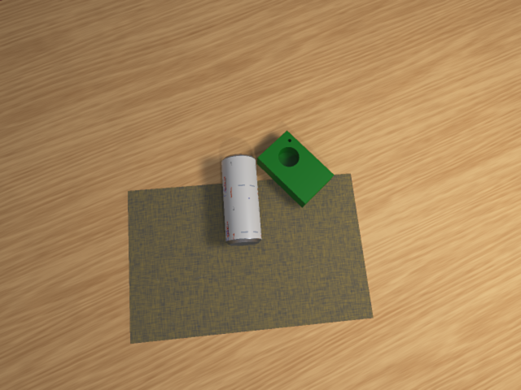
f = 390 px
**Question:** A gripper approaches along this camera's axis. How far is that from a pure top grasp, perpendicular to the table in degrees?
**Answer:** 14 degrees

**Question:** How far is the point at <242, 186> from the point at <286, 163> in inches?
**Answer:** 4.0 inches

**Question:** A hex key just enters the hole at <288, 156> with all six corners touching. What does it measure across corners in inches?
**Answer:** 1.3 inches

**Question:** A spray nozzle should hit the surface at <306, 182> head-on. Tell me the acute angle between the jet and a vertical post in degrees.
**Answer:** 0 degrees

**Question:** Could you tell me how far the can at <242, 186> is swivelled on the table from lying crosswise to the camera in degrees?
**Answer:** 86 degrees

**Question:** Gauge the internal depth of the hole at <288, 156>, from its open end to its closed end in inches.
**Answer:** 1.0 inches

